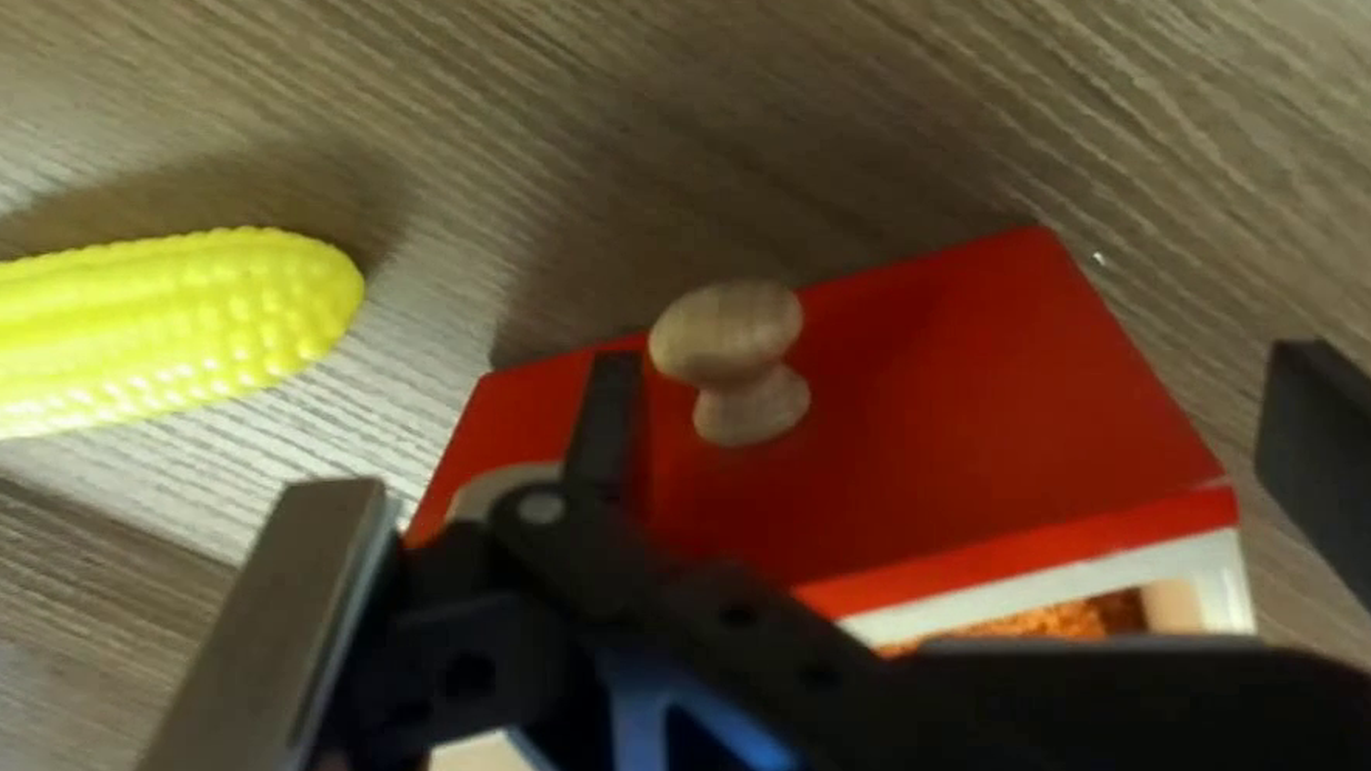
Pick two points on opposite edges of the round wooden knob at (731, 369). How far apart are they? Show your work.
Real size ≈ 2.5 cm
Endpoints: (719, 284), (742, 445)
Apparent size = √((742 - 719)² + (445 - 284)²) = 163 px
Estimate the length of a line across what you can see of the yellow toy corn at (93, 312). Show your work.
Real size ≈ 3.2 cm
Endpoints: (83, 248), (112, 424)
Apparent size = √((112 - 83)² + (424 - 248)²) = 178 px
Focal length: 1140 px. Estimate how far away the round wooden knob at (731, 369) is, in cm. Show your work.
Depth = focal length · real size / apparent size = 1140 · 2.5 / 163 = 17.5 cm
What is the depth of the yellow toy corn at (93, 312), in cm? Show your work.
Depth = focal length · real size / apparent size = 1140 · 3.2 / 178 = 20.5 cm
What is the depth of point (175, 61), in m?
0.205
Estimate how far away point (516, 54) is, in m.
0.204
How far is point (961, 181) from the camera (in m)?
0.214
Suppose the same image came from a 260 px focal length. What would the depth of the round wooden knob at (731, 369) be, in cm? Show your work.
Depth = focal length · real size / apparent size = 260 · 2.5 / 163 = 4.0 cm
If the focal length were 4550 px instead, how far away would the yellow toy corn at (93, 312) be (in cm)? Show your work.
Depth = focal length · real size / apparent size = 4550 · 3.2 / 178 = 81.8 cm
